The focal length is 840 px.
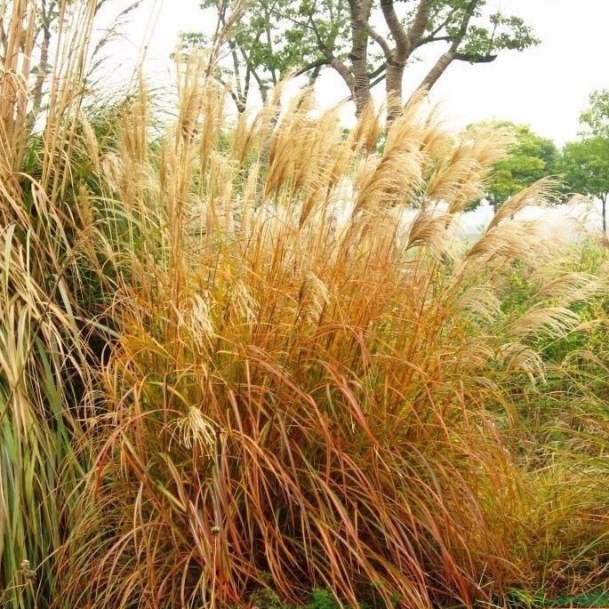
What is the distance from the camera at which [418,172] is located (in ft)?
10.8

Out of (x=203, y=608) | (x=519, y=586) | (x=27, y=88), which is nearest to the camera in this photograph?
(x=203, y=608)

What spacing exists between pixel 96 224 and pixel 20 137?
19.9 inches

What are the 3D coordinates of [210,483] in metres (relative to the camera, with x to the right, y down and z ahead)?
(-0.32, 0.60, 2.82)

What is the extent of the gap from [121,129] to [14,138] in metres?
0.58

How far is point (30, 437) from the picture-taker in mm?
3117

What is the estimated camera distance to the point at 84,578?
9.96 ft

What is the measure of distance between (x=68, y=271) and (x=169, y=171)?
2.41ft

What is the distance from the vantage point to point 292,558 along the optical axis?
9.13 feet

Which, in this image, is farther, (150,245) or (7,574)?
(150,245)

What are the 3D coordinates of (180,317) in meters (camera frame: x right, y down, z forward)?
(-0.41, 0.04, 2.78)

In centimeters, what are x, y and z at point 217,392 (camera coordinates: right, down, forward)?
(-31, 31, 297)

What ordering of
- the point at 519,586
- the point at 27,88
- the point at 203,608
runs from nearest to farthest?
the point at 203,608, the point at 519,586, the point at 27,88

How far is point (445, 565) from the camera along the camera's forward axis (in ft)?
9.44

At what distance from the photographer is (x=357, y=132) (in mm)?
3917

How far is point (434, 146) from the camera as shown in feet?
12.7

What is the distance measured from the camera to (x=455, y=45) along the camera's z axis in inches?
762

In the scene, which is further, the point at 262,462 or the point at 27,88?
the point at 27,88

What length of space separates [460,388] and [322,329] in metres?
0.61

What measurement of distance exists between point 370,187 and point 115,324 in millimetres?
1275

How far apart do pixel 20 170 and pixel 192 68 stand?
996 millimetres

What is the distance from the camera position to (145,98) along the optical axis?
337cm
